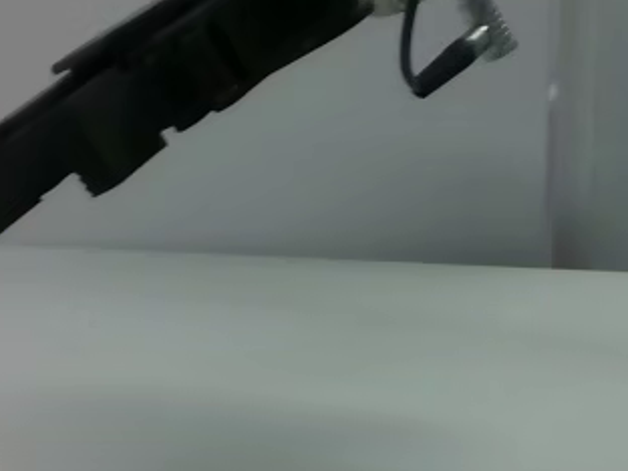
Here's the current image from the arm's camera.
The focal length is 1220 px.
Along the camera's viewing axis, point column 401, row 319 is 62.0 cm out.
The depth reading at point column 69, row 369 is 54.3 cm.
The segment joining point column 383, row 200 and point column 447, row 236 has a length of 4.6 cm.
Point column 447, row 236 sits 76.8 cm from the camera.
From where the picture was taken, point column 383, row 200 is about 77.2 cm away.
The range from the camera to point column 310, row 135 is 77.4 cm.
